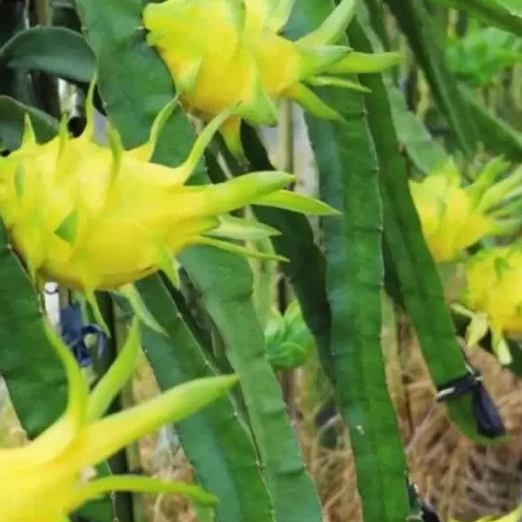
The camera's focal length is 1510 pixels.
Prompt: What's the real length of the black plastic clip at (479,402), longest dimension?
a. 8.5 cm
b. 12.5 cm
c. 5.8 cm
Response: c

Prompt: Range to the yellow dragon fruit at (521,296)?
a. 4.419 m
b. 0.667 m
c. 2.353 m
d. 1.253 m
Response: d

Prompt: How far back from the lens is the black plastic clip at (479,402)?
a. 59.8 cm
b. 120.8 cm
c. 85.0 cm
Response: b

